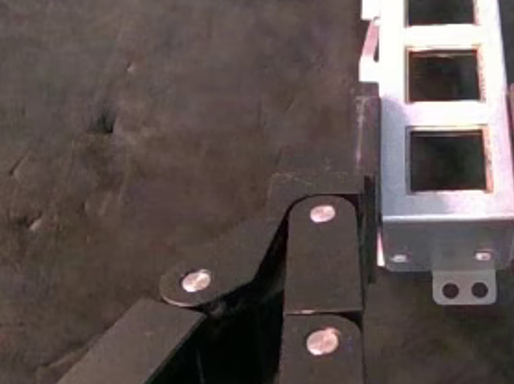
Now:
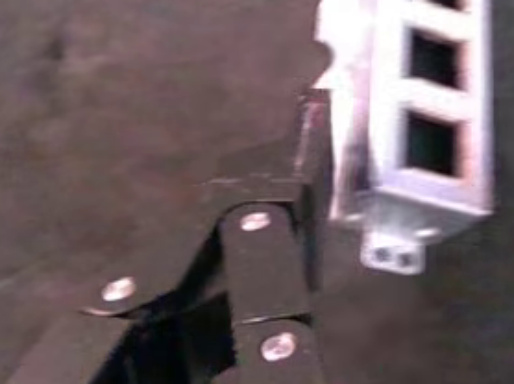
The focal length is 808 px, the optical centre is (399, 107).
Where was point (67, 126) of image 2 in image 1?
[119, 199]
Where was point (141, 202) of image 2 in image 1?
hidden
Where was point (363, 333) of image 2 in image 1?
out of view
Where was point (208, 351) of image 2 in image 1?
on the gripper
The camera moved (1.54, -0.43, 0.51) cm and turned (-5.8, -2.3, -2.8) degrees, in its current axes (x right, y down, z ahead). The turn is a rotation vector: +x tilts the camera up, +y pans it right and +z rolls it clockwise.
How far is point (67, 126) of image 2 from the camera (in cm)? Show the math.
In image 1: (119, 199)
Lens distortion: small
With the camera's turn undone = (119, 199) rotated by (5.8, 2.3, 2.8) degrees = (154, 103)
Disparity in x = 154 - 67 = 87 px
Pixels from centre = 154 - 399 = -245 px
Depth = (focal length * move right - pixels from centre * move ahead) / disparity = (808 * 1.54 - (-245) * 0.51) / 87 = (1244.32 - (-124.95)) / 87 = 1369.27 / 87 = 15.7 cm
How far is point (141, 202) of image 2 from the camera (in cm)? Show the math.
In image 1: hidden, so can't triangulate
Estimated depth ~ 15.7 cm
